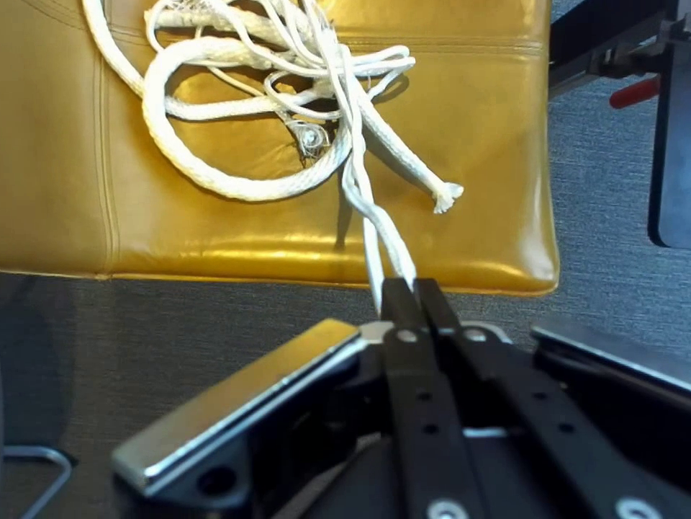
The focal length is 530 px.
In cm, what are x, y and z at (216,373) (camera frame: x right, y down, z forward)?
(-30.7, 26.9, 124.1)

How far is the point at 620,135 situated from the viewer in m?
1.296

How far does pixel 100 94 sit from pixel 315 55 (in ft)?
0.606

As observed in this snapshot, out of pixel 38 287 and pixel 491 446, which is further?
pixel 38 287

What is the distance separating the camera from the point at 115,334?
1225 millimetres

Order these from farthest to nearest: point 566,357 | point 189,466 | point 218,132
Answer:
point 218,132 → point 566,357 → point 189,466

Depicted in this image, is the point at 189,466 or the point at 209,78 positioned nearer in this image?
the point at 189,466

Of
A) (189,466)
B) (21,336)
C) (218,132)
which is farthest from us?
(21,336)

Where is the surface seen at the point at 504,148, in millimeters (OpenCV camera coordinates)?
(147, -103, 497)

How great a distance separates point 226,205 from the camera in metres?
0.461

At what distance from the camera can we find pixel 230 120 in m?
0.465

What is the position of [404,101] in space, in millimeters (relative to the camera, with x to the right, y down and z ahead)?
(53, -143, 482)

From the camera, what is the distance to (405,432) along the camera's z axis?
8.8cm

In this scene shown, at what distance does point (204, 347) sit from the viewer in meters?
1.239

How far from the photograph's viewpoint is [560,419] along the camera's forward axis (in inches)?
3.55

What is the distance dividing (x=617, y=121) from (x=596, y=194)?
0.179 meters

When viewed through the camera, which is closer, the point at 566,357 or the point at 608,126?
the point at 566,357

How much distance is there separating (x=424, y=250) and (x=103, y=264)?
277 millimetres

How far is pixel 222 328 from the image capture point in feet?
4.077

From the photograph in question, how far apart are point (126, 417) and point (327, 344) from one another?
1.272 meters

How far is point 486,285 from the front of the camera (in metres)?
0.489

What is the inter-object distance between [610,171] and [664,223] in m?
0.889

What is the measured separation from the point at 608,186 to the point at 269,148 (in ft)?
3.602
